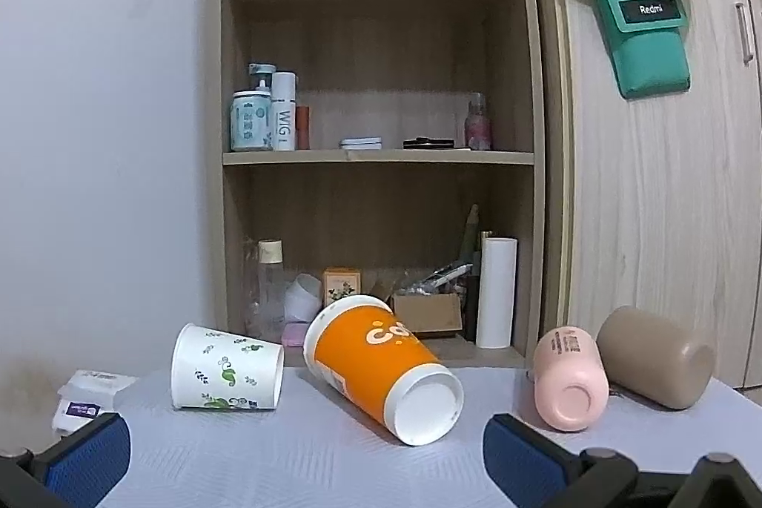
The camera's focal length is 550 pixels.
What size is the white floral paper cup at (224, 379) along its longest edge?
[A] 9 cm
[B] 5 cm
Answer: [A]
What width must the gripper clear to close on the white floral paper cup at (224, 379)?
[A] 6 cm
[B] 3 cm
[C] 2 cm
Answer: [A]
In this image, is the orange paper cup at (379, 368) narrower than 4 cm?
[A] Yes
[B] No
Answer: [B]
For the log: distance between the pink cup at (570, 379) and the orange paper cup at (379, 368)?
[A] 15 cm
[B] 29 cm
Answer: [A]
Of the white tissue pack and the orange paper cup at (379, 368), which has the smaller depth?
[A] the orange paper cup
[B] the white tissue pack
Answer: [A]
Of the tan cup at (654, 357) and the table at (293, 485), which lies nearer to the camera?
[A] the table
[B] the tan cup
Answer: [A]
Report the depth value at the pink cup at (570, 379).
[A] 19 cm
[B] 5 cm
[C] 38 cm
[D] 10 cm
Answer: [C]
